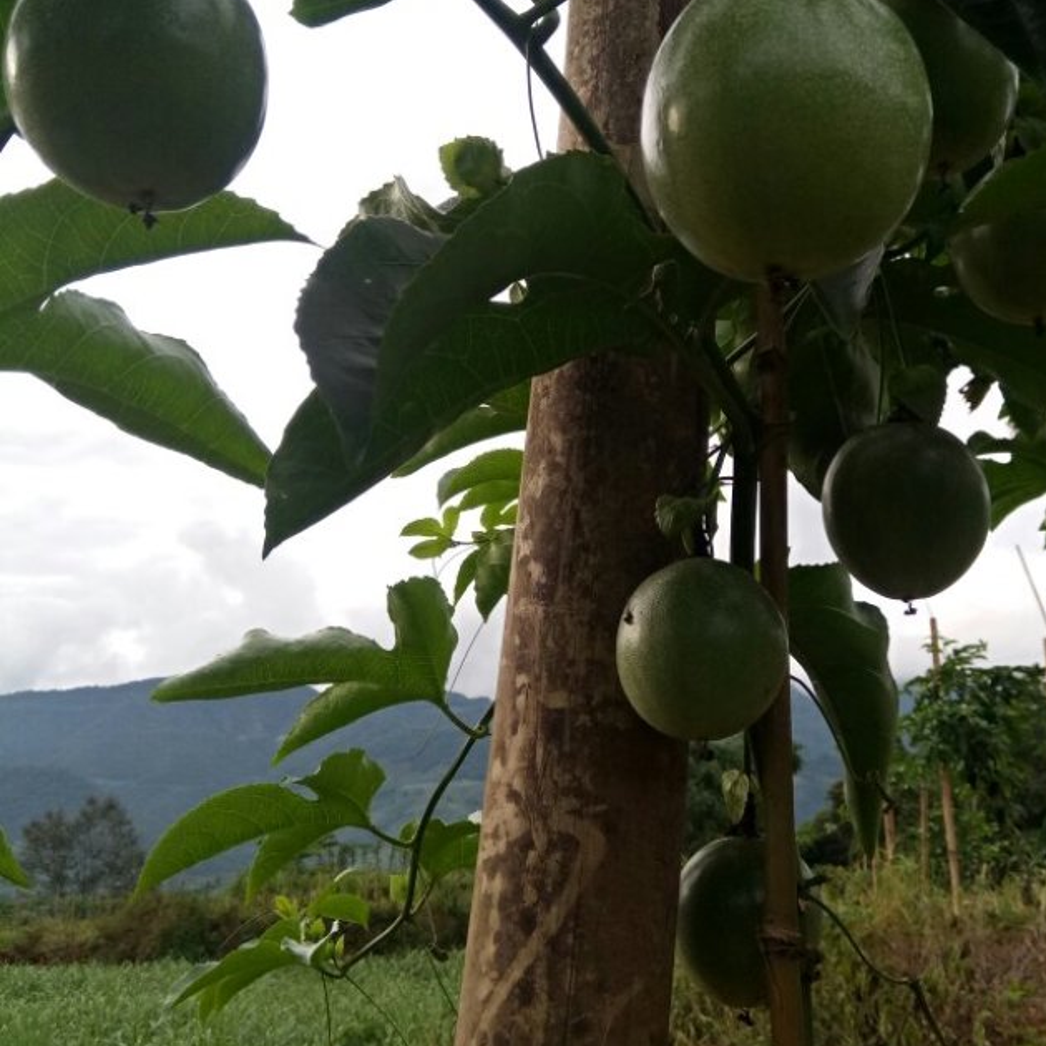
Operator: Work out which of the green leaf @ <487, 334> and the dark green fruit @ <784, 122> is closer to the camera.
Robot: the dark green fruit
Operator: What's the z-distance of the large green leaf @ <849, 681> from the camera?
Robot: around 674 millimetres
Operator: For this image, determine the depth of the surface at <522, 920>.
Robot: around 559 millimetres
Operator: What is the Euclidean distance between the green leaf @ <487, 334> and the dark green fruit @ <784, 122>?
Robot: around 129 millimetres
